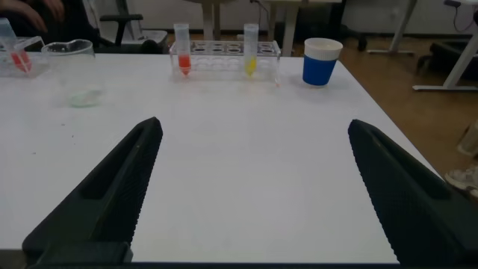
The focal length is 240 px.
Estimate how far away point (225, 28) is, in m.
3.39
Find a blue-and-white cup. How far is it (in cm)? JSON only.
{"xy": [323, 48], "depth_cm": 52.6}
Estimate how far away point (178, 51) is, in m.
0.52
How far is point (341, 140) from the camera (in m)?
0.40
